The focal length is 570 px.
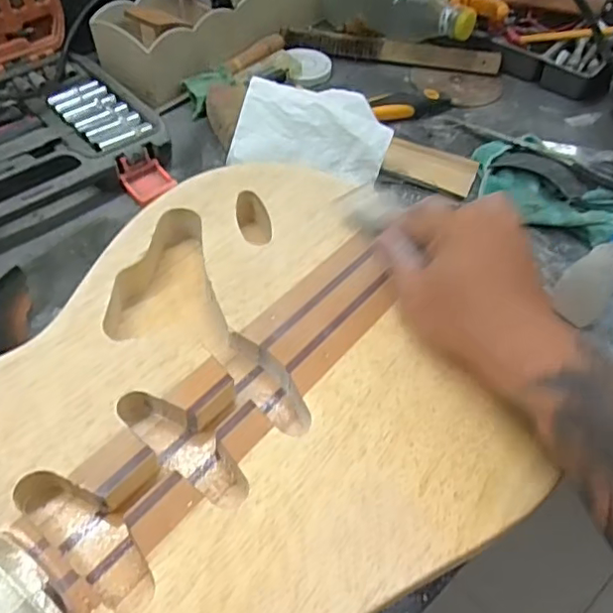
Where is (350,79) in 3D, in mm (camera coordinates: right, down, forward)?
(47, -240, 607)

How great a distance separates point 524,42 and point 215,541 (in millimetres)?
584

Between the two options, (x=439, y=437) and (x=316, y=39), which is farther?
(x=316, y=39)

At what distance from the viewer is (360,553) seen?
268 mm

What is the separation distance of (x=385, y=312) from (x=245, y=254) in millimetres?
103

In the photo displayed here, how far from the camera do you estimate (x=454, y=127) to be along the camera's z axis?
55.7 centimetres

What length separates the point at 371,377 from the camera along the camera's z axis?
0.333 meters

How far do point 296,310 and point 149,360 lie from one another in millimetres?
94

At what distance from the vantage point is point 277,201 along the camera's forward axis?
425 mm

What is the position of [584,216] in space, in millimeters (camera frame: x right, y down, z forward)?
(221, -71, 456)

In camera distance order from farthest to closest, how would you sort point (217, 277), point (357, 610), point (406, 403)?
point (217, 277)
point (406, 403)
point (357, 610)

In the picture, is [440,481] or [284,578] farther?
[440,481]

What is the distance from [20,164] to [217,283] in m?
0.223

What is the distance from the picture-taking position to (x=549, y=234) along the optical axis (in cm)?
46.8

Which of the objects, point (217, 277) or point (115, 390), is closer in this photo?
point (115, 390)

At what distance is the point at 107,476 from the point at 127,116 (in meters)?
0.339

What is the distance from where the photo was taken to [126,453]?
29.1cm

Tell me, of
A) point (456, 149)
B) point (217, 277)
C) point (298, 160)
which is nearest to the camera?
point (217, 277)

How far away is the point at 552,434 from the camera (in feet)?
0.942

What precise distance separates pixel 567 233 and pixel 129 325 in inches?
13.80

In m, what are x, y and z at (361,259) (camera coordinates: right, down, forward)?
(0.038, -0.032, 0.391)

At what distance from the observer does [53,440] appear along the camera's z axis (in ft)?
0.955

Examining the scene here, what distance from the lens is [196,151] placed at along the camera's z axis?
51.8 cm
